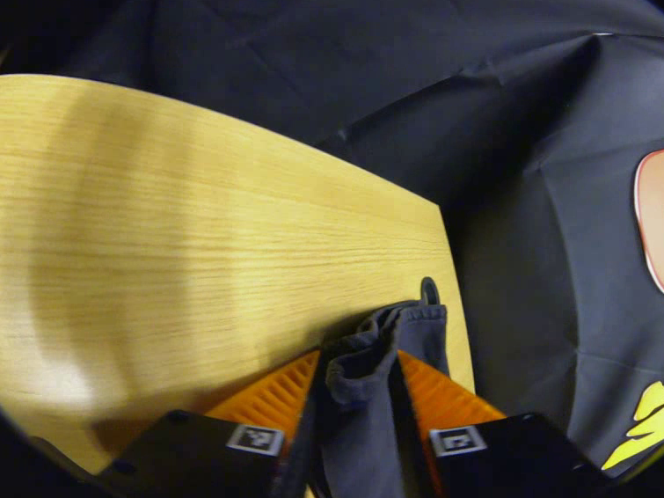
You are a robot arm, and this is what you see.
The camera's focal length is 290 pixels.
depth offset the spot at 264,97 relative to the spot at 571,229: 160mm
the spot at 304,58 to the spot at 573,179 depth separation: 91mm
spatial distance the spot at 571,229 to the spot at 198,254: 430mm
